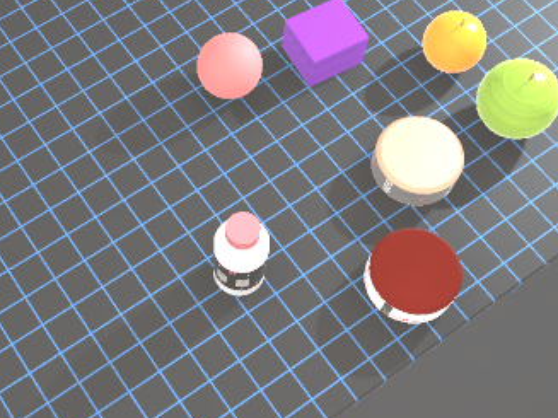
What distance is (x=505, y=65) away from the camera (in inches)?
34.55

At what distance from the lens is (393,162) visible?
85.7 centimetres

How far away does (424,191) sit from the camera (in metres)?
0.85

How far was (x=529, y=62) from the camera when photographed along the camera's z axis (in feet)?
2.88

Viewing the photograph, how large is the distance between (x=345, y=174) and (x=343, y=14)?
0.552ft

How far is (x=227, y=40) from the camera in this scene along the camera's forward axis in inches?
34.09

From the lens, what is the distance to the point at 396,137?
86.9 cm

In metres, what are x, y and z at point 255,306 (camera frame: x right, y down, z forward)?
(-0.023, 0.091, 0.822)

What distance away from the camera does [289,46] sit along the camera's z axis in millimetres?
927

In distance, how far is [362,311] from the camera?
829mm

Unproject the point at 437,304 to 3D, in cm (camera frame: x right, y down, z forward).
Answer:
(14.1, 8.5, 80.0)

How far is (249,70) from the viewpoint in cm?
86.8

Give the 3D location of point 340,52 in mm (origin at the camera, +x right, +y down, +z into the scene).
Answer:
(62, -159, 896)
